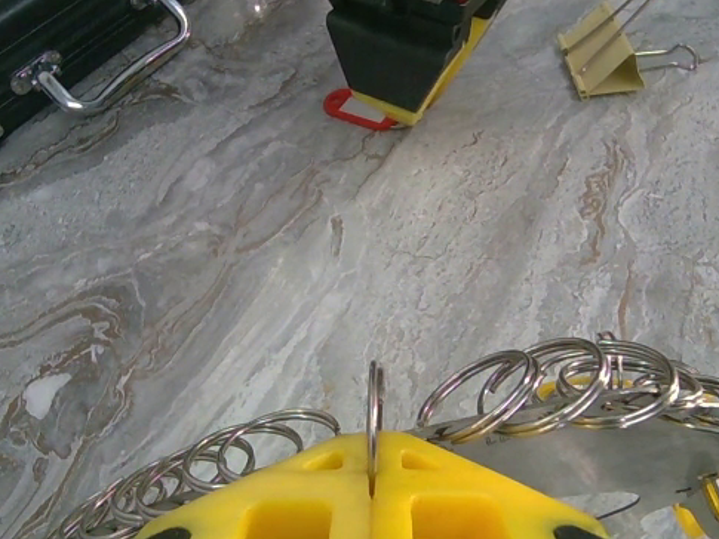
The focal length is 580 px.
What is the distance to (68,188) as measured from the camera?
0.327 m

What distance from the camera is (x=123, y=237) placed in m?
0.300

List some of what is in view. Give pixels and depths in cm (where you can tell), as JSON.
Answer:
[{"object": "keyring", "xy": [372, 403]}, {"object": "yellow tag", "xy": [718, 504], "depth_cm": 13.8}, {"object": "red tag", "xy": [355, 108]}]

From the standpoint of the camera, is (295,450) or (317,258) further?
(317,258)

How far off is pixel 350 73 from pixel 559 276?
0.434 ft

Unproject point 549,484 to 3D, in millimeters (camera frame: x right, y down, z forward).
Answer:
(44, 50, 137)

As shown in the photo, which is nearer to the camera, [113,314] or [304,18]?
[113,314]

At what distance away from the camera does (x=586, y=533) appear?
63 mm

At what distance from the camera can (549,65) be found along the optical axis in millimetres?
323

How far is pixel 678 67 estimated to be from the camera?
30.7 cm

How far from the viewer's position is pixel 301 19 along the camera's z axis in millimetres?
383

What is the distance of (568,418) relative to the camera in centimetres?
11.3

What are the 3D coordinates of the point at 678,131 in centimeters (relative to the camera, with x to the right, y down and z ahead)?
(15.8, -6.9, 28.3)

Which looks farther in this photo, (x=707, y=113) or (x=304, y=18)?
(x=304, y=18)

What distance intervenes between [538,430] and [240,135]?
0.858ft

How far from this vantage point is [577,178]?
27.7 centimetres

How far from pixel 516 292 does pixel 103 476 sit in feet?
0.604

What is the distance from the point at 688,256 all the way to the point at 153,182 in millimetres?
267
